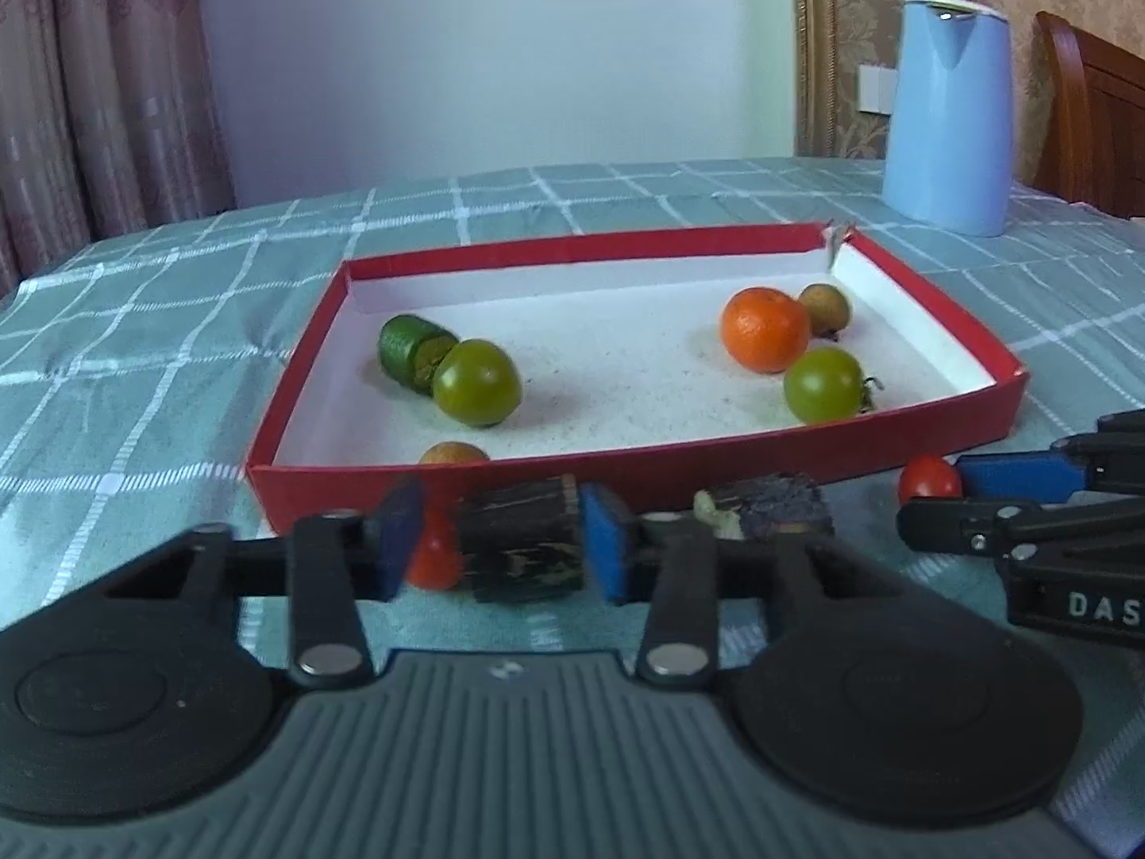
Slicing the image top to bottom at a point between the green fruit at <475, 383> and the blue jug, would the green fruit at <475, 383> be in the right or left half?
(a) left
(b) right
-> (a) left
In a swap of the orange at <766, 329> and the green fruit at <475, 383>, is the green fruit at <475, 383>'s trip across the image toward the right or left?
(a) left
(b) right
-> (b) right
If the camera pans left, does the blue jug leave the frame earlier or later than whatever is at the centre right now?
(a) later
(b) earlier
-> (b) earlier
If depth is the z coordinate along the optical axis, pointing away from the lens, is the depth of the green fruit at <475, 383> lower than that of the blue jug?
(a) yes
(b) no
-> (a) yes
Which way should the orange at <766, 329> slide to reach the nearer side edge of the photo, right or left?
(a) left
(b) right
-> (b) right
